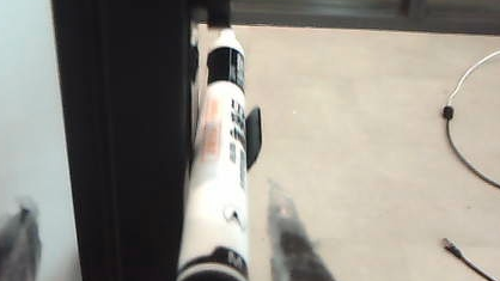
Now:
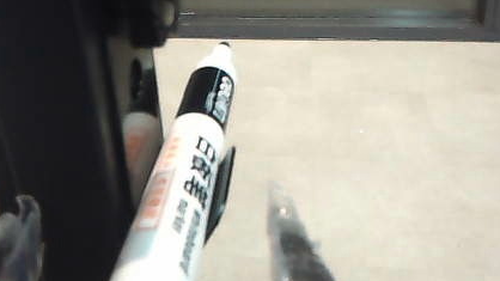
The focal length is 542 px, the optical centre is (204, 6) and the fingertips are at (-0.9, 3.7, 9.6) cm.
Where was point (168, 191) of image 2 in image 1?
[220, 136]
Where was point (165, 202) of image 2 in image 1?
[220, 144]
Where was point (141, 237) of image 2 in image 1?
[208, 166]
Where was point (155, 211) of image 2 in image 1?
[214, 149]
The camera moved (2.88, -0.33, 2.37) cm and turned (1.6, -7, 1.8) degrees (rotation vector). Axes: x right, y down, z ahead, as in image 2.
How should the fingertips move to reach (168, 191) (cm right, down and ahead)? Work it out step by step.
Same point in image 1: (220, 136)
Lens distortion: small
With the camera's turn undone = (220, 136) rotated by (-1.6, 7, -1.8) degrees = (292, 152)
Disparity in x = 292 - 168 = 124 px
Pixels from centre = 292 - 204 = 88 px
Depth = (focal length * move right - pixels from centre * move ahead) / disparity = (542 * 2.88 - 88 * 2.37) / 124 = (1560.96 - 208.56) / 124 = 1352.4 / 124 = 10.9 cm
Right of the camera = (x - centre x) * depth / focal length = (168 - 204) * 10.9 / 542 = -0.7 cm
Down from the camera = (y - centre y) * depth / focal length = (191 - 6) * 10.9 / 542 = 3.7 cm
Offset = (right, down, depth) - fingertips = (-0.7, 3.7, 10.9) - (-0.9, 3.7, 9.6) = (0.2, 0.0, 1.3) cm
Between the fingers? maybe
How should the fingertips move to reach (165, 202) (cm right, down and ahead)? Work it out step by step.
Same point in image 1: (220, 144)
Lens distortion: small
With the camera's turn undone = (220, 144) rotated by (-1.6, 7, -1.8) degrees = (292, 160)
Disparity in x = 292 - 165 = 127 px
Pixels from centre = 292 - 204 = 88 px
Depth = (focal length * move right - pixels from centre * move ahead) / disparity = (542 * 2.88 - 88 * 2.37) / 127 = (1560.96 - 208.56) / 127 = 1352.4 / 127 = 10.6 cm
Right of the camera = (x - centre x) * depth / focal length = (165 - 204) * 10.6 / 542 = -0.8 cm
Down from the camera = (y - centre y) * depth / focal length = (202 - 6) * 10.6 / 542 = 3.8 cm
Offset = (right, down, depth) - fingertips = (-0.8, 3.8, 10.6) - (-0.9, 3.7, 9.6) = (0.1, 0.1, 1.0) cm
Between the fingers? maybe
